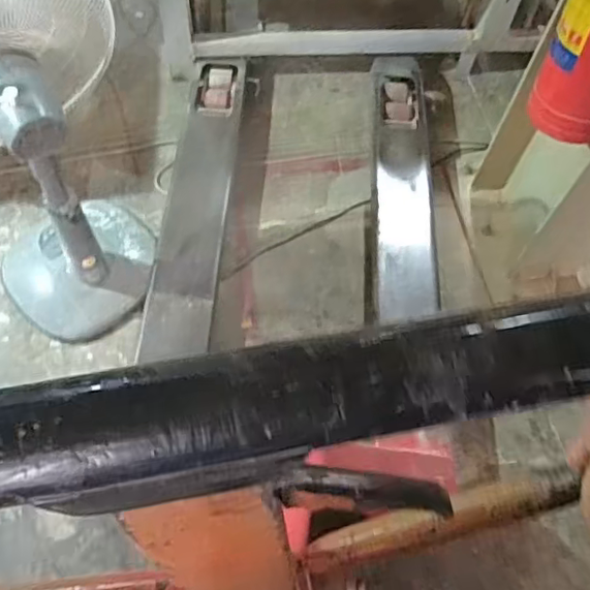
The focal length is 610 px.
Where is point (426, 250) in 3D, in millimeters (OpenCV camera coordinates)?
(321, -114, 1498)

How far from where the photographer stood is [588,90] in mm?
1055

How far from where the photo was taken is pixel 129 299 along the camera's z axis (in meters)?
1.457

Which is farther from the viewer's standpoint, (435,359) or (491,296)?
(491,296)

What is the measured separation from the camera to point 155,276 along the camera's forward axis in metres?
1.456

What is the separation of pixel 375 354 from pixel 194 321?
4.242 feet

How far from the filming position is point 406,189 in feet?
5.233

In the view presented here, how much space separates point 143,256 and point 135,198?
0.702 feet

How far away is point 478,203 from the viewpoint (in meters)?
1.639

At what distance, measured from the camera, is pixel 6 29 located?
98.0 centimetres

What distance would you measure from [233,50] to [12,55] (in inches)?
35.59

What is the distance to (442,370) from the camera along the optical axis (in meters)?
0.163

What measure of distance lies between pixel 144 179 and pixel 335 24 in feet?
3.084

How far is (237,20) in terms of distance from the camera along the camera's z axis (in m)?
2.028

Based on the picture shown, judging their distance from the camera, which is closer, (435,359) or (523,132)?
(435,359)

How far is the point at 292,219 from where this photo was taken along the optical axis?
1.618m

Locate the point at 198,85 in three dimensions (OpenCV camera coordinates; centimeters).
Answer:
(-29.1, -63.5, 178.1)

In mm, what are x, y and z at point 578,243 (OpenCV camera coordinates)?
(707, -134, 1521)

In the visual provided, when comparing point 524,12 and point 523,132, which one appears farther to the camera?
point 524,12

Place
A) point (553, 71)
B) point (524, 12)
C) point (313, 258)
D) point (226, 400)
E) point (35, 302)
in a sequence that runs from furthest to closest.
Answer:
point (524, 12) → point (313, 258) → point (35, 302) → point (553, 71) → point (226, 400)

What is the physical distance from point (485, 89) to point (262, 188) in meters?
0.818

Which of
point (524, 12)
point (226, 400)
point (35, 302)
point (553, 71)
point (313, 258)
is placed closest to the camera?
point (226, 400)

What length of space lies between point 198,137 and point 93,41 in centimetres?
57.1
